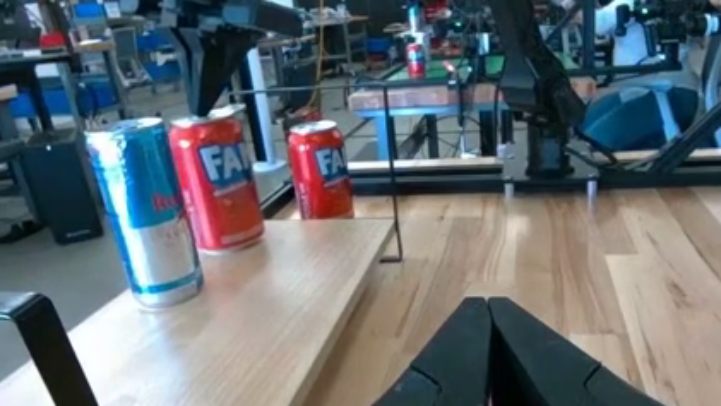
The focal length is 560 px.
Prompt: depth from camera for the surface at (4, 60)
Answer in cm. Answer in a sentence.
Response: Measured from the camera, the surface at (4, 60) is 364cm away.

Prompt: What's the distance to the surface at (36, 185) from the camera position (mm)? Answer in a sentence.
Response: Seen from the camera, the surface at (36, 185) lies at a depth of 3254mm.

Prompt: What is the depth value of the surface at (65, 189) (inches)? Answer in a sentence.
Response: The depth of the surface at (65, 189) is 130in.

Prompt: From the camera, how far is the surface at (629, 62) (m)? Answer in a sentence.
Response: The surface at (629, 62) is at a depth of 1.93m.

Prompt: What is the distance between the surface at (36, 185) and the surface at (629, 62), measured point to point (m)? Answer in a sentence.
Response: The Euclidean distance from the surface at (36, 185) to the surface at (629, 62) measures 3.04m.

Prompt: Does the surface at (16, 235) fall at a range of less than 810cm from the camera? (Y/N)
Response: Y.

